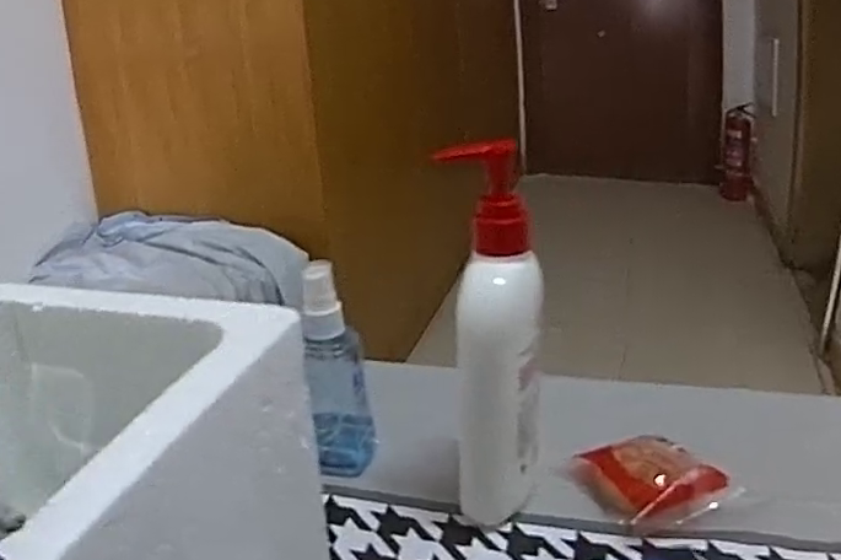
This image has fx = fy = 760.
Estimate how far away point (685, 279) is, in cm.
241.9
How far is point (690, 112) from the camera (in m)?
3.257
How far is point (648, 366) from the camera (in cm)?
192.9
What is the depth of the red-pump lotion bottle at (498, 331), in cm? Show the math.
True size ≈ 4.2 cm
Endpoints: (454, 335), (540, 329)
Size in pixels = √((540 - 454)² + (335 - 329)²) = 86 px
Depth = focal length · true size / size in pixels = 760 · 4.2 / 86 = 37.1 cm
